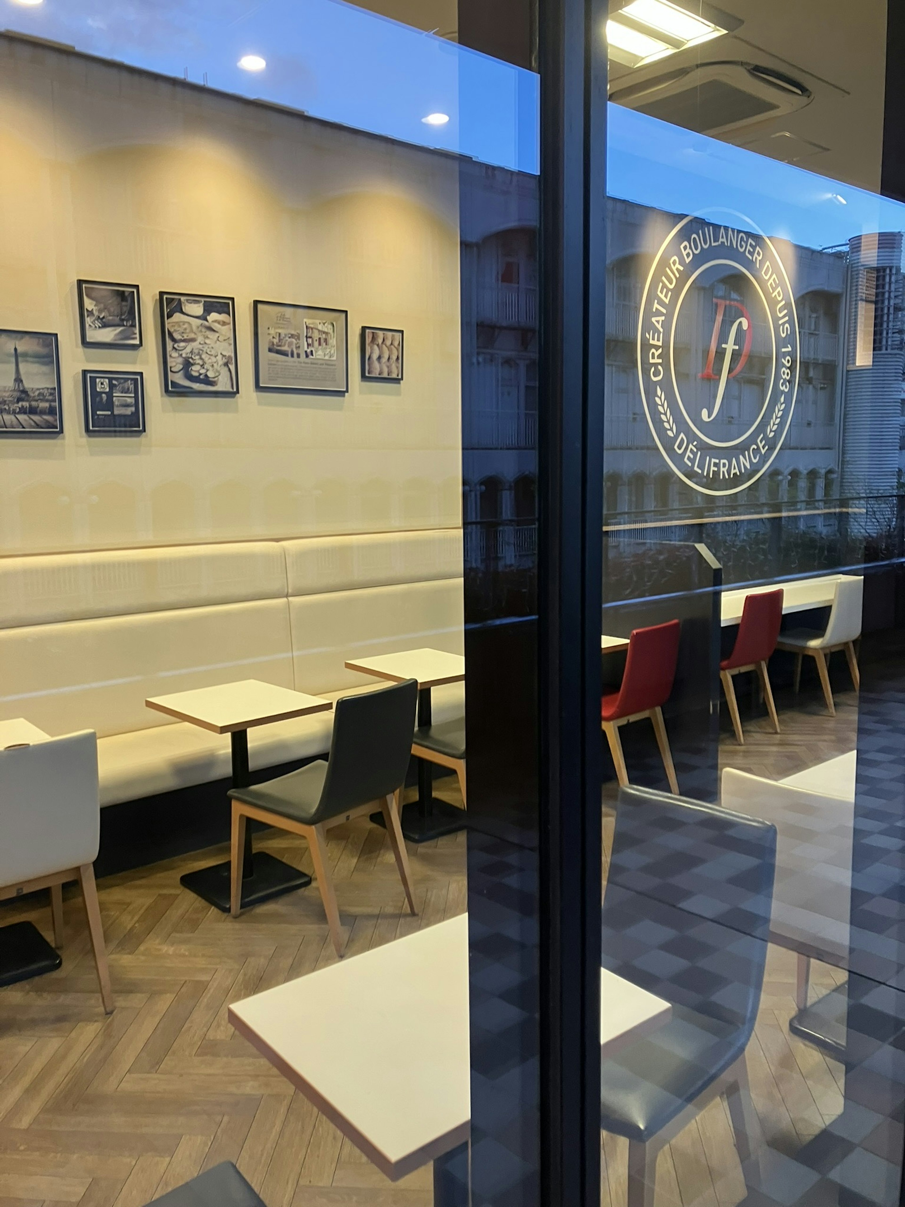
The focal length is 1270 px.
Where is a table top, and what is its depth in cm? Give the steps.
Location: (400, 1041)
Endpoints: (265, 1055), (667, 1015)
Span in the image = sqrt((667 - 265)**2 + (1055 - 1015)**2) = 404 px
Actual span ~ 77.0 cm
Depth = focal length * actual span / span in the image = 1270 * 77.0 / 404 = 242.1 cm
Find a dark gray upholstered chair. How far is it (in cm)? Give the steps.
Location: (338, 788)
Endpoints: (234, 916), (415, 682)
Span in the image = sqrt((415 - 234)**2 + (916 - 682)**2) = 296 px
Actual span ~ 94.1 cm
Depth = focal length * actual span / span in the image = 1270 * 94.1 / 296 = 403.7 cm
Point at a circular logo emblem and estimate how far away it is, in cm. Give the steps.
Location: (718, 353)
Endpoints: (716, 220), (721, 493)
Span in the image = sqrt((721 - 716)**2 + (493 - 220)**2) = 273 px
Actual span ~ 49.1 cm
Depth = focal length * actual span / span in the image = 1270 * 49.1 / 273 = 228.4 cm
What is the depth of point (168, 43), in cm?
307.5
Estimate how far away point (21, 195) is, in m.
3.272
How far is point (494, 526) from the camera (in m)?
2.027
